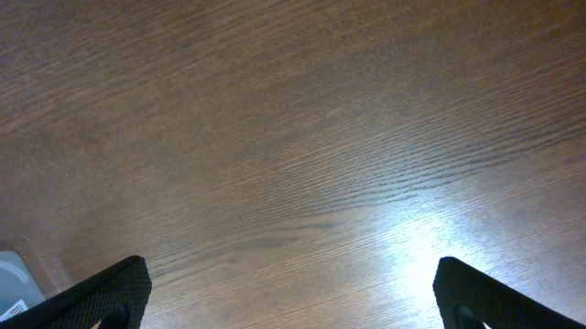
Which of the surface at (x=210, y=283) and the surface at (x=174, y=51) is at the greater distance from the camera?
surface at (x=210, y=283)

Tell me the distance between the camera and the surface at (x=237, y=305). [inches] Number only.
11.3

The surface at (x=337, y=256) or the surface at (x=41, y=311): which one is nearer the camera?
surface at (x=41, y=311)

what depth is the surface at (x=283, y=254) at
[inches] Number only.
10.8

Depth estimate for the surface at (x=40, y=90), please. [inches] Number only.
9.2

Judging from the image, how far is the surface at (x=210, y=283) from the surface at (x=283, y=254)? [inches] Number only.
3.0

